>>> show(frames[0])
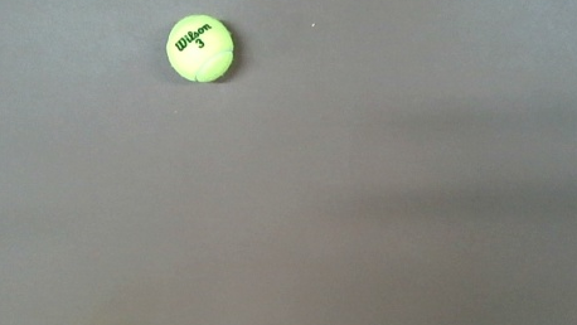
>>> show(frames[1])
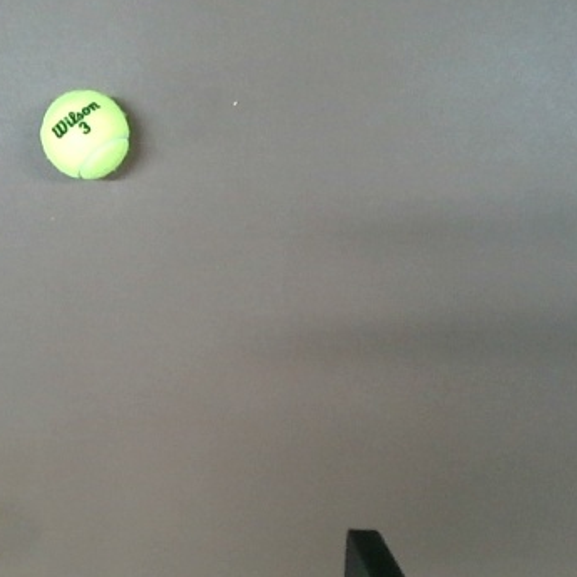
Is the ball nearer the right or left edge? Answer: left
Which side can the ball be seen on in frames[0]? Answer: left
